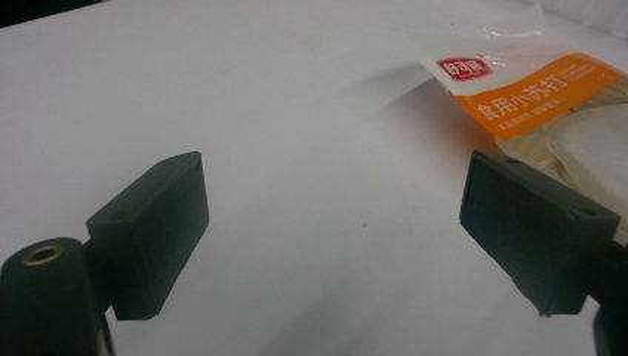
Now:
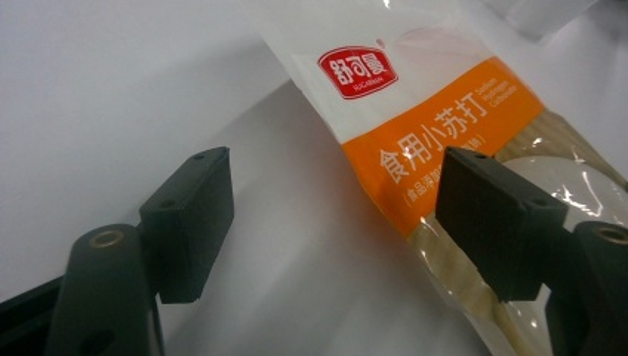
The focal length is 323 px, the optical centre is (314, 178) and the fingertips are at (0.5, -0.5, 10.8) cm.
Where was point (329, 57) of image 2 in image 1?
[443, 61]
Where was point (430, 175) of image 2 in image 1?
[516, 118]
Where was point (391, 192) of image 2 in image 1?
[490, 123]
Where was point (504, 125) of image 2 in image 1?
[582, 89]
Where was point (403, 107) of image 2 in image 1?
[496, 86]
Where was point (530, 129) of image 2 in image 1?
[608, 89]
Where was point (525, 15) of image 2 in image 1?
[625, 27]
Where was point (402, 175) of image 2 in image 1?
[494, 117]
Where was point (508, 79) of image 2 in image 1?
[588, 63]
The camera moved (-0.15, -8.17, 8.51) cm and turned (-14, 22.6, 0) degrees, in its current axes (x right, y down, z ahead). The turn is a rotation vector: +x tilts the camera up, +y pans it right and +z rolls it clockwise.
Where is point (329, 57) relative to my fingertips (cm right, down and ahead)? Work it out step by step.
Match in image 1: (443, 61)
Lens distortion: small
With the camera's turn undone = (443, 61) rotated by (14, -22.6, 0) degrees = (316, -26)
Shift in y = -26 − 57 = -83 px
Pixels from centre = -26 − 178 = -204 px
Depth = (focal length × move down − pixels from centre × move ahead) ÷ shift = (323 × (-8.17) − (-204) × 8.51) ÷ (-83) = (-2638.91 − (-1736.04)) ÷ (-83) = -902.87 ÷ (-83) = 10.9 cm
Right of the camera = (x − centre x) × depth ÷ focal length = (329 − 314) × 10.9 ÷ 323 = 0.5 cm
Down from the camera = (y − centre y) × depth ÷ focal length = (57 − 178) × 10.9 ÷ 323 = -4.1 cm
Offset = (right, down, depth) − fingertips = (0.5, -4.1, 10.9) − (0.5, -0.5, 10.8) = (0.0, -3.6, 0.1) cm
If I closed now, would that point be between the fingertips? no
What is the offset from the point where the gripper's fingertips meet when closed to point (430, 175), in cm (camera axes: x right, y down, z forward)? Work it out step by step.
Match in image 1: (516, 118)
Lens distortion: small
With the camera's turn undone = (516, 118) rotated by (14, -22.6, 0) degrees = (375, 46)
Shift in y = 46 − 175 = -129 px
Pixels from centre = 46 − 178 = -132 px
Depth = (focal length × move down − pixels from centre × move ahead) ÷ shift = (323 × (-8.17) − (-132) × 8.51) ÷ (-129) = (-2638.91 − (-1123.32)) ÷ (-129) = -1515.59 ÷ (-129) = 11.7 cm
Right of the camera = (x − centre x) × depth ÷ focal length = (430 − 314) × 11.7 ÷ 323 = 4.2 cm
Down from the camera = (y − centre y) × depth ÷ focal length = (175 − 178) × 11.7 ÷ 323 = -0.1 cm
Offset = (right, down, depth) − fingertips = (4.2, -0.1, 11.7) − (0.5, -0.5, 10.8) = (3.7, 0.4, 0.9) cm
If I closed now, would that point be between the fingertips? maybe
